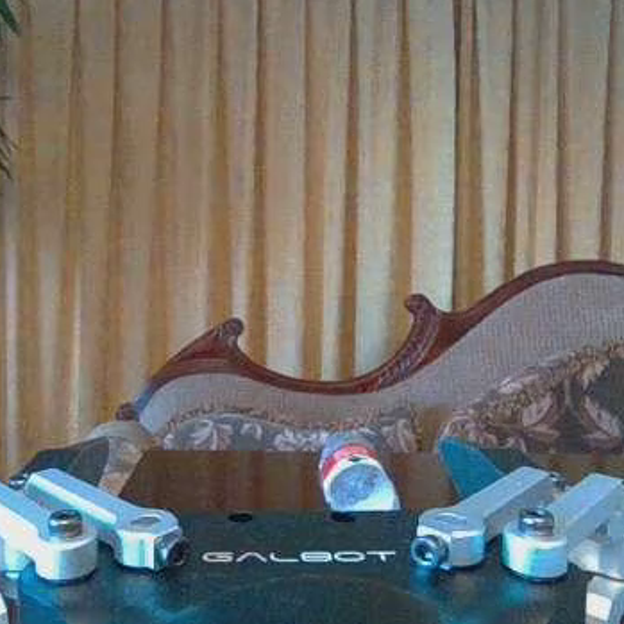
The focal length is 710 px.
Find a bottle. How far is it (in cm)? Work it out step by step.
Pixel: (354, 480)
Opposite edges: (320, 479), (385, 468)
Size in the image = √((385 - 320)² + (479 - 468)²) = 66 px
True size ≈ 6.6 cm
Depth = focal length × true size / size in the image = 710 × 6.6 / 66 = 71.0 cm
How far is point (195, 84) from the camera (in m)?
2.635
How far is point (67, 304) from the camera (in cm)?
266.9
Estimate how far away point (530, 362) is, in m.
2.022
